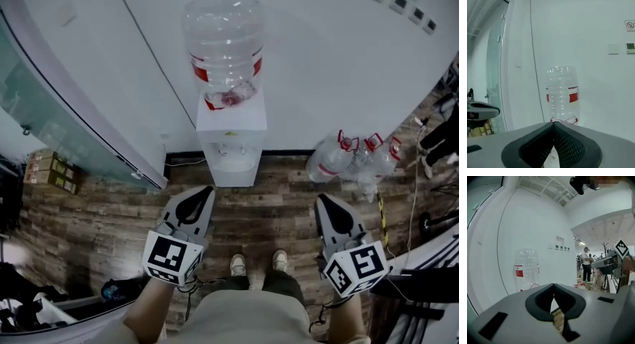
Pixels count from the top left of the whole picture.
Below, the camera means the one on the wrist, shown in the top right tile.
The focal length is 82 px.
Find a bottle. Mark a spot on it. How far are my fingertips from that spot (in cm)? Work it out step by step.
Where the fingertips would meet: pixel (548, 120), depth ≈ 10.7 cm
Bottle: pixel (563, 91), depth ≈ 52.6 cm
Forward = object depth - fingertip depth = 52.6 - 10.7 = 41.9 cm
Right of the fingertips ≈ 7.0 cm
Down from the fingertips ≈ 0.6 cm
Distance = √(forward² + right² + down²) = √(41.9² + 7.0² + 0.6²) = 42.5 cm
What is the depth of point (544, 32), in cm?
84.6
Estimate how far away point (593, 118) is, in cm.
65.2
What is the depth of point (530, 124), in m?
0.98
